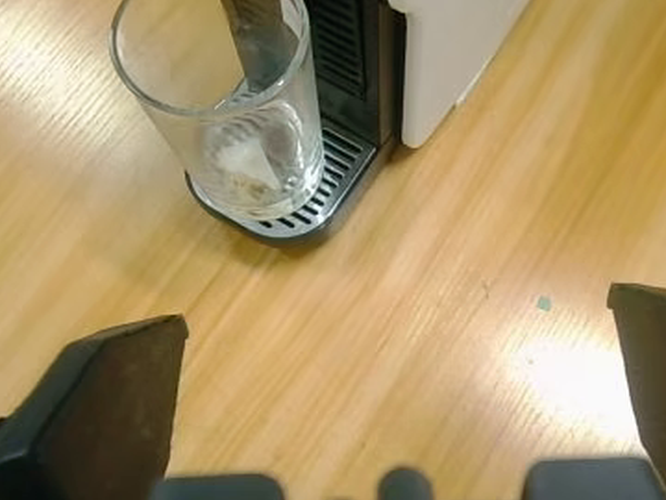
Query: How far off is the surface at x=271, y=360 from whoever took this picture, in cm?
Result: Approximately 28.0 centimetres.
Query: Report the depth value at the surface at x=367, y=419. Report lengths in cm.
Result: Approximately 26.3 centimetres.
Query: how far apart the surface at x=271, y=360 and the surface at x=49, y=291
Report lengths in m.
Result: Approximately 0.123 metres.
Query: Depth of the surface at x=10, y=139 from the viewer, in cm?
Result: Approximately 34.9 centimetres.
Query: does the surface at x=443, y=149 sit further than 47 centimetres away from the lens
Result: Nope.
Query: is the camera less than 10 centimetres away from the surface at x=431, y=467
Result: Nope.
